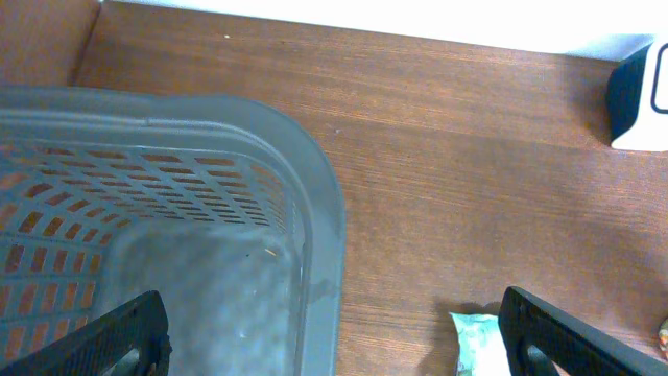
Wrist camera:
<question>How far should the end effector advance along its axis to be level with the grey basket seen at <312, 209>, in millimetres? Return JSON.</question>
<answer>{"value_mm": 75}</answer>
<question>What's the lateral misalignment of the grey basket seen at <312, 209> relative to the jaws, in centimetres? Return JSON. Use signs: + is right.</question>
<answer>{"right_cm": -1.1}</answer>
